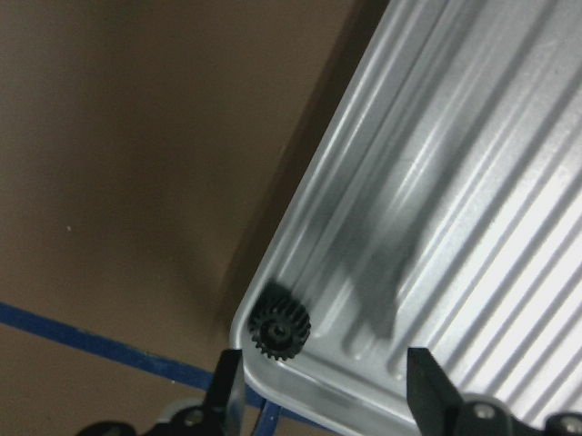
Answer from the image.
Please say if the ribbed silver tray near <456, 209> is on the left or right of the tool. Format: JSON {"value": "right"}
